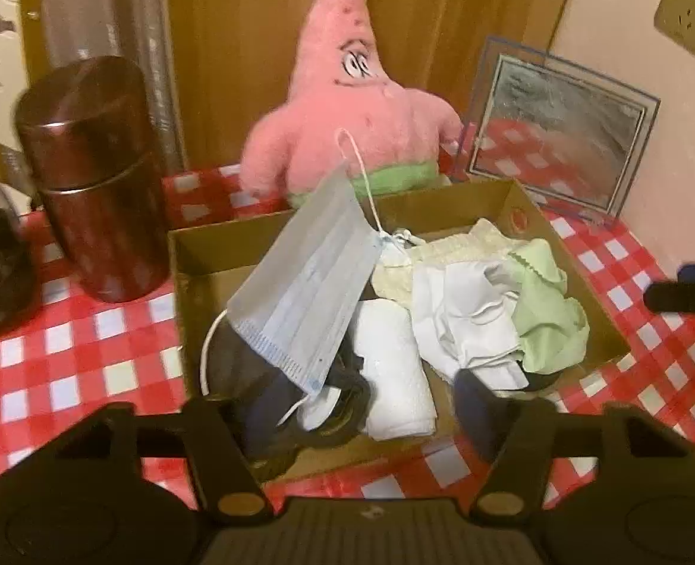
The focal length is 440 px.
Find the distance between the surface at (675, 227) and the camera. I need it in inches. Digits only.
16.9
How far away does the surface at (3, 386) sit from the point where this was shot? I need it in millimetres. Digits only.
297
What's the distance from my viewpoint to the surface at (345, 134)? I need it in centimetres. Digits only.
35.2
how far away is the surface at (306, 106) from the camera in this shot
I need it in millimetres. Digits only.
358
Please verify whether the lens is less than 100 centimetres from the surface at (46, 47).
Yes.
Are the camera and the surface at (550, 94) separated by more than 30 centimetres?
Yes.
